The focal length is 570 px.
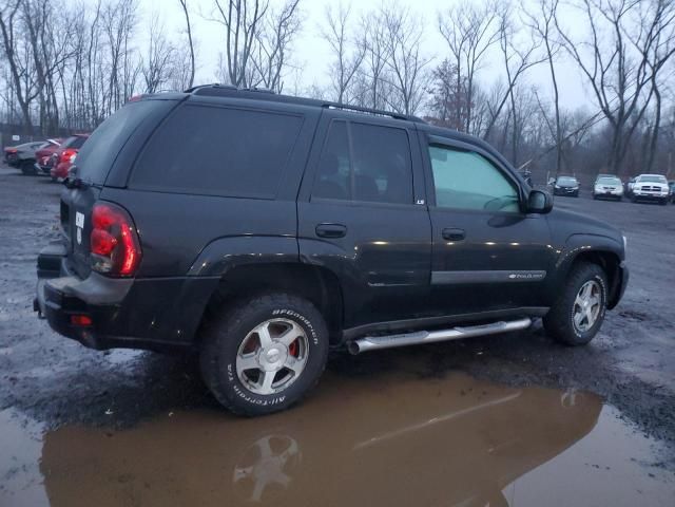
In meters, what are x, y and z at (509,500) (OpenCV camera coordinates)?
(0.86, 1.23, 2.88)

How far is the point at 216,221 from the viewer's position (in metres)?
3.25

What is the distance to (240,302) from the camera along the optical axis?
11.4 ft

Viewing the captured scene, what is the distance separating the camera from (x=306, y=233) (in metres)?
3.51

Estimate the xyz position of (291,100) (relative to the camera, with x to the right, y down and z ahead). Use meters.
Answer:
(-0.31, -1.02, 3.84)

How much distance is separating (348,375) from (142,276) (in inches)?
74.6

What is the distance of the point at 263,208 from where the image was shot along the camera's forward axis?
3410 millimetres

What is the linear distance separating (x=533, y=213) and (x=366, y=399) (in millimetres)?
2077

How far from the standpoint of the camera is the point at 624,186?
39750 millimetres

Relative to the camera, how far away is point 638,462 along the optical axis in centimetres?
328

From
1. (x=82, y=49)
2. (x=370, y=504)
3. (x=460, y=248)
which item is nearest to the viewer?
(x=370, y=504)

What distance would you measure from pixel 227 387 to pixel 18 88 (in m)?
49.0

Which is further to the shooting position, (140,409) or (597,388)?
(597,388)

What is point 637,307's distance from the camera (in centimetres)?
683

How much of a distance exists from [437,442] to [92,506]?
1.88 meters

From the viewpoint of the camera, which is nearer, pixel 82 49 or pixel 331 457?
pixel 331 457

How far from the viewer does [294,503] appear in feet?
9.08

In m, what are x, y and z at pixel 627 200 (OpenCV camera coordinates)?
(18.57, -3.42, 36.84)

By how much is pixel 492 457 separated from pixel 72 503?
2.20 metres

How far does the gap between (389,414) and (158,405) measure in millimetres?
1487

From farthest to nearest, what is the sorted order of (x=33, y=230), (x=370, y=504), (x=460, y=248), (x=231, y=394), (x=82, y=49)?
(x=82, y=49)
(x=33, y=230)
(x=460, y=248)
(x=231, y=394)
(x=370, y=504)

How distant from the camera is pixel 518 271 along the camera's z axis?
4.55m

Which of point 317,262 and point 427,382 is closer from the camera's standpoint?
point 317,262
